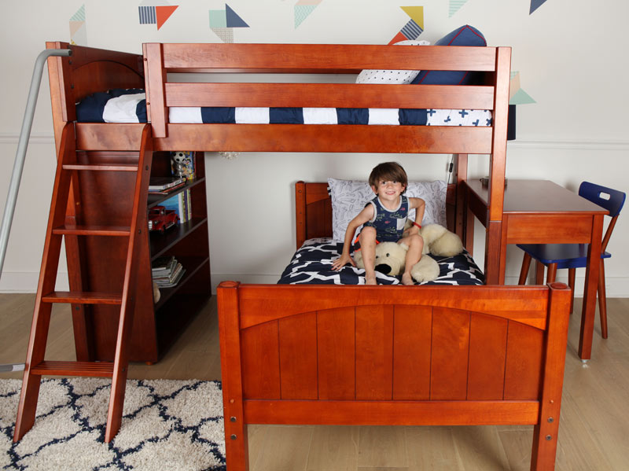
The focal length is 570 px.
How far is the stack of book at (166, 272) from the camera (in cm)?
297.3
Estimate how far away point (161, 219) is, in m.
2.99
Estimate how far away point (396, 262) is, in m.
2.58
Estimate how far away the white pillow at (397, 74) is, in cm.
223.0
